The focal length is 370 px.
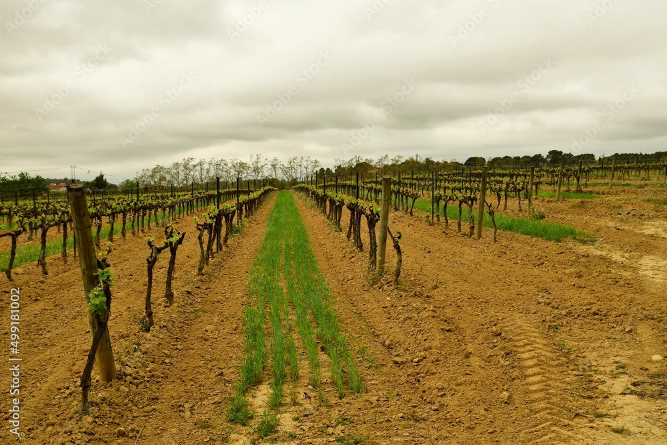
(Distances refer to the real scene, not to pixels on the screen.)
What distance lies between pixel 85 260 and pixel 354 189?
35809 mm

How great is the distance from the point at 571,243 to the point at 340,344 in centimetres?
929

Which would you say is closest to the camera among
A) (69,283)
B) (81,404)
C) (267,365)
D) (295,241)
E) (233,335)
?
(81,404)

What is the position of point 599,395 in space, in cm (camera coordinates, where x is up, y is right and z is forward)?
(-215, 332, 459)

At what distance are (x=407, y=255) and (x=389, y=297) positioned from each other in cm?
383

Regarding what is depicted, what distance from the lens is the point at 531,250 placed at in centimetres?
1130

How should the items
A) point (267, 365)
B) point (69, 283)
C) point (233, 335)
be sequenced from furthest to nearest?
point (69, 283) → point (233, 335) → point (267, 365)

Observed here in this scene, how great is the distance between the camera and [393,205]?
26594mm

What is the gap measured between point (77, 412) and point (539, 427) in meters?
5.40

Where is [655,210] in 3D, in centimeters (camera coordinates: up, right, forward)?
(49, 1322, 1512)

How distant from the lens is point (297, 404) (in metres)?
4.77

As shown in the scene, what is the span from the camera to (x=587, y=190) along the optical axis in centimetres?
2500

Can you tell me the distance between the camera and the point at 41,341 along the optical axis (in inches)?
254

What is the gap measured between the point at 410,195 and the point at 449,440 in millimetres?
18434

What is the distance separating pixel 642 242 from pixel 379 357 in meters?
9.70

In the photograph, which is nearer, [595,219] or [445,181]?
[595,219]

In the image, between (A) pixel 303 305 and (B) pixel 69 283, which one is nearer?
(A) pixel 303 305

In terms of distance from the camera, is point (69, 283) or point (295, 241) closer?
point (69, 283)

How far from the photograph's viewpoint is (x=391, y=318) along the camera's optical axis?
737cm

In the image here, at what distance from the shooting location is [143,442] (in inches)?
167

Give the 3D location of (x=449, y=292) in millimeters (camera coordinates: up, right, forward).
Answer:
(-1585, 2619, 8336)

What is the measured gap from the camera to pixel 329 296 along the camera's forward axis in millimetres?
8766

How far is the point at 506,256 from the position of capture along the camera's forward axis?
11125 millimetres
